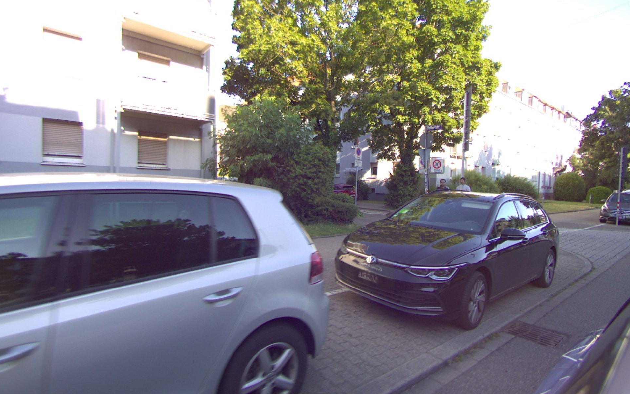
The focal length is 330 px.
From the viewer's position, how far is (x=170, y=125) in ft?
41.4

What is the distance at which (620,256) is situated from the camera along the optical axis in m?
7.75

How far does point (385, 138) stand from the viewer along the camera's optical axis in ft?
77.3

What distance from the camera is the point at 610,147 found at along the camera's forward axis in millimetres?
23722

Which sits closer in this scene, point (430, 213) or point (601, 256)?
point (430, 213)

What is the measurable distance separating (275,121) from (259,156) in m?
1.19

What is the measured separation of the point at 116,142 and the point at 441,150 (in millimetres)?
21729

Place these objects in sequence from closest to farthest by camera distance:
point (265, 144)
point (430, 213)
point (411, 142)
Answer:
point (430, 213), point (265, 144), point (411, 142)

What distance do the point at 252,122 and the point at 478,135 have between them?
24.5 meters

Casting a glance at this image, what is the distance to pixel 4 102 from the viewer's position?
9.59 meters

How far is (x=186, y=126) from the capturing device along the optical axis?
13.0m

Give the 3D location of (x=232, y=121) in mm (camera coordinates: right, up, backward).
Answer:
(-2573, 2252, -10080)

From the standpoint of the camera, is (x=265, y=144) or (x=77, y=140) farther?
(x=77, y=140)

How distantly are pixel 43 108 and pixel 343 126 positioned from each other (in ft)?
36.2

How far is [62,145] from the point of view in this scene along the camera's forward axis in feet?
35.2

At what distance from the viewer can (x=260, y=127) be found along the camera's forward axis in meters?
10.2

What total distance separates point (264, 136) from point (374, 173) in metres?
21.0

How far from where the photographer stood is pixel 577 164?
4473cm

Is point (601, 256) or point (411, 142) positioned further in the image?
point (411, 142)

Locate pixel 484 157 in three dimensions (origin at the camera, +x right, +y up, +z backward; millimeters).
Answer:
(15502, 3431, -29951)

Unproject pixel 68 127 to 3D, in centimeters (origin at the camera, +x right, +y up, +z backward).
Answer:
(-826, 223, -1084)

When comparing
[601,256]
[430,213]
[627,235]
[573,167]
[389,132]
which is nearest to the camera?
[430,213]

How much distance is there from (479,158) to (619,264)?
24341 mm
